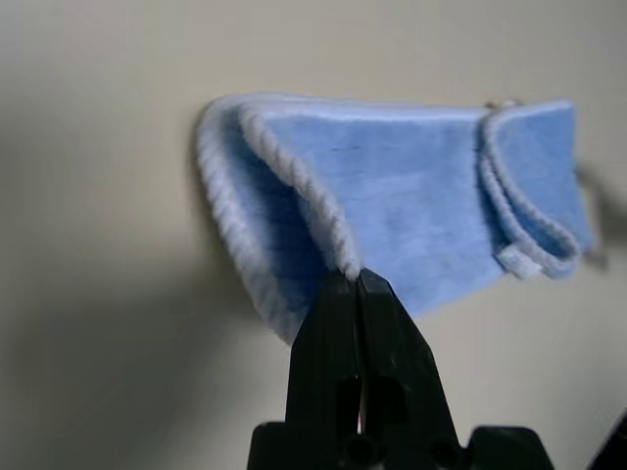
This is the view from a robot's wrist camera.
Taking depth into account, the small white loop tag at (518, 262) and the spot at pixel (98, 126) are 0.229 metres apart.
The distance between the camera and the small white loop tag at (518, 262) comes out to 0.232 metres.
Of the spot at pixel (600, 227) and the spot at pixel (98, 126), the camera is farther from the spot at pixel (600, 227).
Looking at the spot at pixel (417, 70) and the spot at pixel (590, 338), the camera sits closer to the spot at pixel (417, 70).
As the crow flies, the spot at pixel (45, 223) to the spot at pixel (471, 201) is 0.214 metres.
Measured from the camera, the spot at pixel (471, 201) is 0.233 metres away.
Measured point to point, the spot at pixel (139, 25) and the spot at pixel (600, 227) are 0.370 metres apart.
